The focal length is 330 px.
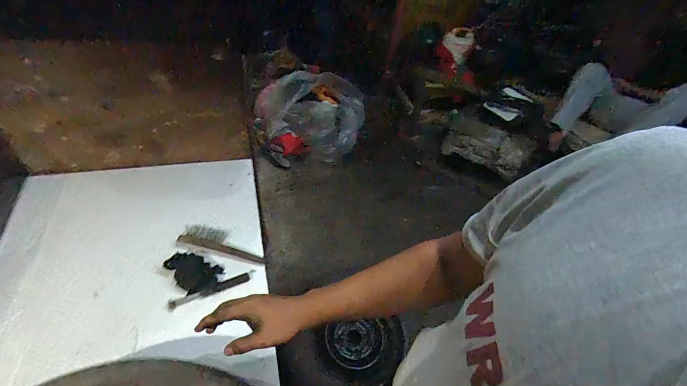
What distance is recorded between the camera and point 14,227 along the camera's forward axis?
0.715 m

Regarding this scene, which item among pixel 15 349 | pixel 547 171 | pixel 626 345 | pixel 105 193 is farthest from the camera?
pixel 105 193

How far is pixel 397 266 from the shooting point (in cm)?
45.0

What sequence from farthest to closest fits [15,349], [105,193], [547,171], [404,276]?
[105,193] → [15,349] → [404,276] → [547,171]

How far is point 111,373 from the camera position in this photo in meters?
0.453

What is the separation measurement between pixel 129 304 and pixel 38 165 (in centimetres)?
40.9

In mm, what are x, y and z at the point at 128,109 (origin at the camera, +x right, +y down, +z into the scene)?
(-506, -197, 774)

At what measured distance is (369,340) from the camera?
1.433 feet

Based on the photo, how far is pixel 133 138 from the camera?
0.831 m

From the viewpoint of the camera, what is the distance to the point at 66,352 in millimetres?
622

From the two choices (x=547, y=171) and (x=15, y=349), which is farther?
(x=15, y=349)

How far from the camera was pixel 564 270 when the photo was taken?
0.692ft

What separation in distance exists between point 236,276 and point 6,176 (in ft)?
1.822

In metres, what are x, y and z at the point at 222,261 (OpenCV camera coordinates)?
(-0.272, 0.154, 0.741)

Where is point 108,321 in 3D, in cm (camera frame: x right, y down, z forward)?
(-47.1, 25.8, 66.0)

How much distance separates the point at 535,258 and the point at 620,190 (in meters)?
0.068

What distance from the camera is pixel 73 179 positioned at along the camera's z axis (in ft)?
2.632

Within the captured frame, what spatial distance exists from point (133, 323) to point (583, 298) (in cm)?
75.7

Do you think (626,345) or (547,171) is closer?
(626,345)

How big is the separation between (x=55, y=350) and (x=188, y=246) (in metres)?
0.291

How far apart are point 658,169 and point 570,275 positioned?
8.6cm

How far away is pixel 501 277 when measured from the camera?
0.828 ft

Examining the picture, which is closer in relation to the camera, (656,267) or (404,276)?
(656,267)
